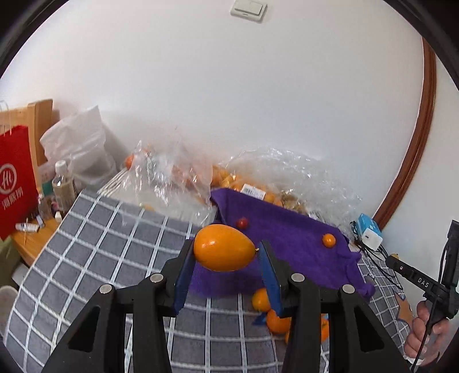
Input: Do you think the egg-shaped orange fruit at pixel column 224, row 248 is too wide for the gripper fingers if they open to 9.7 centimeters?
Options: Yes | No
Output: No
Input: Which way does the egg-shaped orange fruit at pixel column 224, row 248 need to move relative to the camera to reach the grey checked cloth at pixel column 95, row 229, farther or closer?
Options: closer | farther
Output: farther
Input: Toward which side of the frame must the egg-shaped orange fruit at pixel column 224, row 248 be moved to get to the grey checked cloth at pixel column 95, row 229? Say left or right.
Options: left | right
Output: left
